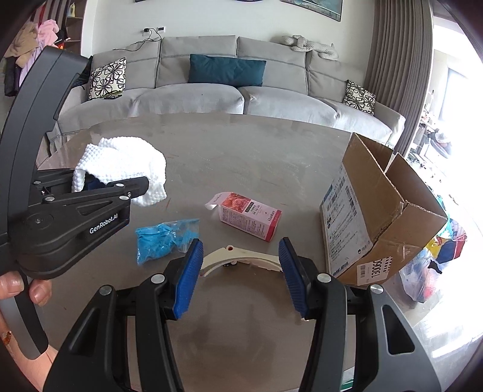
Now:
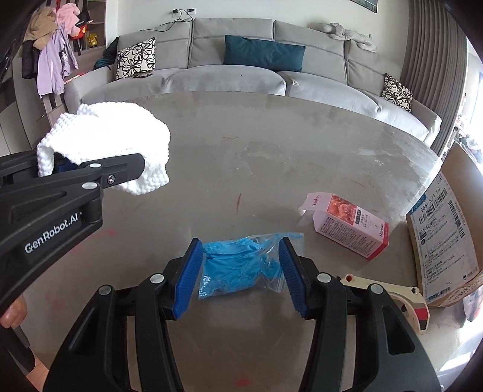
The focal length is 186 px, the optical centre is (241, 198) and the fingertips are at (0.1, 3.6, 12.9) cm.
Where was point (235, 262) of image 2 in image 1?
[157, 238]
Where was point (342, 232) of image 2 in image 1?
[236, 219]
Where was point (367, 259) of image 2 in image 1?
[266, 241]
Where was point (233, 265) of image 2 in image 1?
[156, 240]
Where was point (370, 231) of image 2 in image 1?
[258, 217]
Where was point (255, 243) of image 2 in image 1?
[167, 226]
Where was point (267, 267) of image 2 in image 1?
[176, 240]
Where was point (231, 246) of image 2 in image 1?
[153, 229]
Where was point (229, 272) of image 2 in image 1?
[154, 245]
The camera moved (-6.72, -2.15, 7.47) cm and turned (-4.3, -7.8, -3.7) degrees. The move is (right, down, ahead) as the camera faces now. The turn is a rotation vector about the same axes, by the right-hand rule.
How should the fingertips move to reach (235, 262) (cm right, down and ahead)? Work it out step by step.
In image 1: (157, 238)
Lens distortion: too large to triangulate
Depth by eye ≈ 12.9 cm
Right of the camera ≈ -0.4 cm
Down from the camera ≈ 4.6 cm
From the fingertips = (right, down, depth) − fingertips = (-0.4, 4.6, 12.9) − (0.1, 3.6, 12.9) = (-0.5, 1.0, 0.0) cm
If I closed now, would that point be between the fingertips? yes
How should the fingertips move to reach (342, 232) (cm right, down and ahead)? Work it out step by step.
In image 1: (236, 219)
Lens distortion: too large to triangulate
Depth by eye ≈ 14.8 cm
Right of the camera ≈ 9.1 cm
Down from the camera ≈ 3.0 cm
From the fingertips = (right, down, depth) − fingertips = (9.1, 3.0, 14.8) − (0.1, 3.6, 12.9) = (9.0, -0.6, 1.9) cm
If I closed now, would that point be between the fingertips? no
